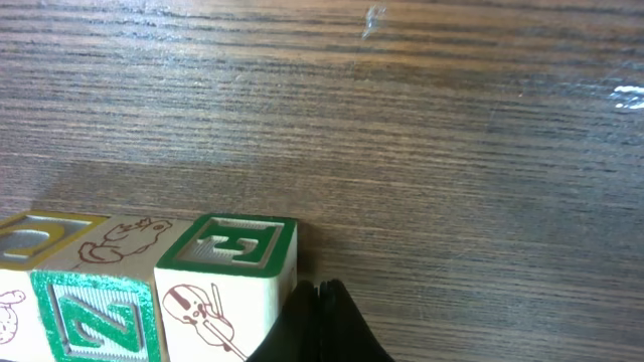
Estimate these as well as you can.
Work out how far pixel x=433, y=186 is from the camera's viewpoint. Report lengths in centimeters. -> 9.3 centimeters
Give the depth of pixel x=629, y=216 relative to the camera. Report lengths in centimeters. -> 9.2 centimeters
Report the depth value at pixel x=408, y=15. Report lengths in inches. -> 3.1 inches
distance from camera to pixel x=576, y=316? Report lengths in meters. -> 0.104 meters
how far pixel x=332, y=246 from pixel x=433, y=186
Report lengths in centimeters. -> 3.5 centimeters
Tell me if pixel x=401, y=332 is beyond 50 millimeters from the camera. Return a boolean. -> true
